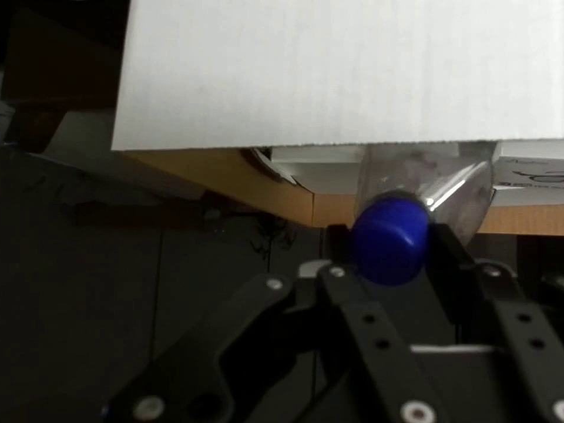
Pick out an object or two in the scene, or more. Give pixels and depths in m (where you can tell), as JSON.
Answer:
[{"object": "box", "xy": [340, 82], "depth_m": 0.164}, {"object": "water bottle", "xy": [458, 182]}]

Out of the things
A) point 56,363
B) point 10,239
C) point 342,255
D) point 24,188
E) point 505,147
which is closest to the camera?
point 342,255

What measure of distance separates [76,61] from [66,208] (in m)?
2.895

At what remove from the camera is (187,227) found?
409.9cm

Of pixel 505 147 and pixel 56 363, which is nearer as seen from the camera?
pixel 505 147

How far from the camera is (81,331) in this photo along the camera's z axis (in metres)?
4.323

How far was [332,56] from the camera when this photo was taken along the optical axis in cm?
16.7

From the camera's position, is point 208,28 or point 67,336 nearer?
point 208,28

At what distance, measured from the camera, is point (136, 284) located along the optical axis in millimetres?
4507

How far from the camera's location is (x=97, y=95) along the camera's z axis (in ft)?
5.497

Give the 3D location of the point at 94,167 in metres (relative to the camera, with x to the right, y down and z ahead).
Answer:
(-0.941, -0.221, 2.251)

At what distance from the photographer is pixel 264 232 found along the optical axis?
12.492 ft

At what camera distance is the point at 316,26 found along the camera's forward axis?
6.74 inches

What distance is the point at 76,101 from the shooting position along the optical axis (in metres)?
1.738

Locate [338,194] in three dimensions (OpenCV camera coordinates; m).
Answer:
(0.063, -0.019, 0.474)

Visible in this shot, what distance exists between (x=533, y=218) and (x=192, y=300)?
411.1cm

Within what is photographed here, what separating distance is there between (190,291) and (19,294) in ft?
4.774

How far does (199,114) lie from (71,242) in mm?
4571
